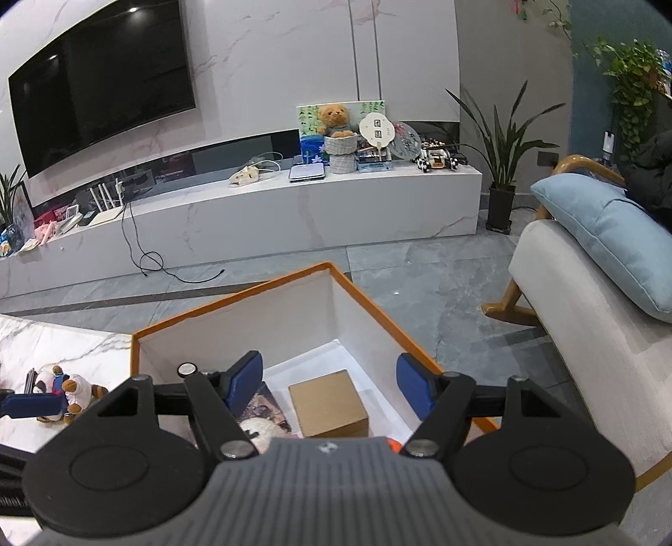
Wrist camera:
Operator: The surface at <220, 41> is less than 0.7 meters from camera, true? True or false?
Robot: False.
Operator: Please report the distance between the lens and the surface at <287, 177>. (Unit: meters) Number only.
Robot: 1.277
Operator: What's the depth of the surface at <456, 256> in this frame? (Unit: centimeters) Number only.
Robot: 122.7
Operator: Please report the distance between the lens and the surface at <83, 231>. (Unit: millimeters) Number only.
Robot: 1184
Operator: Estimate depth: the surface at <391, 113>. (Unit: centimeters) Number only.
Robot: 125.5
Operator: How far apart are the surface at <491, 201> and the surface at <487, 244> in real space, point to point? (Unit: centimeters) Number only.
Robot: 21.8
